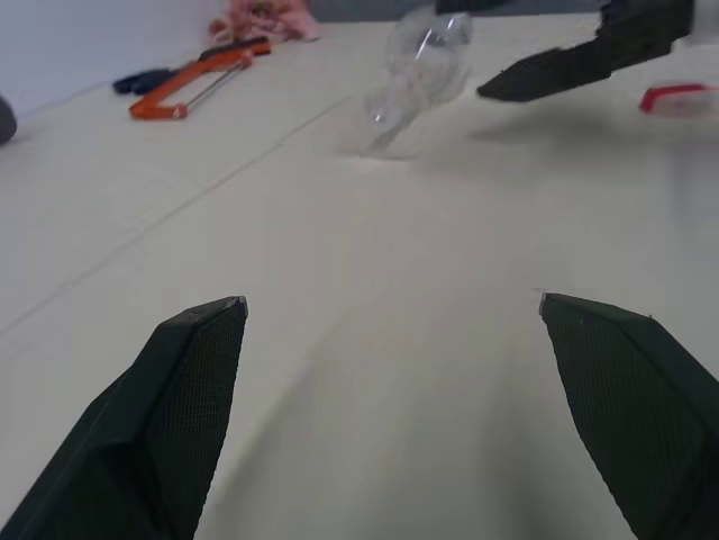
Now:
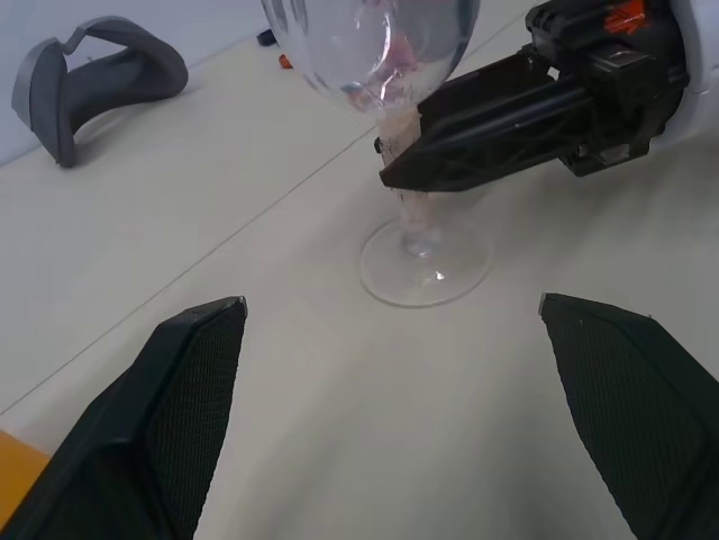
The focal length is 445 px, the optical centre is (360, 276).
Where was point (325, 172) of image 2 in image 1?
[155, 240]
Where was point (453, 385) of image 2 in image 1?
[251, 513]
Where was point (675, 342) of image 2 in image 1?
on the gripper
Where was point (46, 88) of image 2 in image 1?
out of view
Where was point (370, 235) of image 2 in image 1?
hidden
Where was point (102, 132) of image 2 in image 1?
out of view
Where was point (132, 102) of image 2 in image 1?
out of view
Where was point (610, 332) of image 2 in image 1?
on the gripper
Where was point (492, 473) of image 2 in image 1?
out of view
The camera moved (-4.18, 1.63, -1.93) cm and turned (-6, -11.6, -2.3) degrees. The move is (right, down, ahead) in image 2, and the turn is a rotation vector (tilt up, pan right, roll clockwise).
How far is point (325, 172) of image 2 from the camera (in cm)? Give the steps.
Same point in image 1: (155, 240)
Lens distortion: small
Without the rotation = (155, 240) rotated by (6, 11.6, 2.3) degrees = (257, 190)
Shift in x = 257 − 325 = -68 px
Pixels from centre = 257 − 360 = -103 px
Depth = (focal length × move right − pixels from centre × move ahead) ÷ shift = (445 × (-4.18) − (-103) × (-1.93)) ÷ (-68) = (-1860.1 − 198.79) ÷ (-68) = -2058.89 ÷ (-68) = 30.3 cm
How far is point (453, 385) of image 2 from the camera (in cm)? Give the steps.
Same point in image 1: (251, 513)
Lens distortion: small
Without the rotation = (251, 513) rotated by (6, 11.6, 2.3) degrees = (338, 448)
Shift in x = 338 − 453 = -115 px
Pixels from centre = 338 − 360 = -22 px
Depth = (focal length × move right − pixels from centre × move ahead) ÷ shift = (445 × (-4.18) − (-22) × (-1.93)) ÷ (-115) = (-1860.1 − 42.46) ÷ (-115) = -1902.56 ÷ (-115) = 16.5 cm
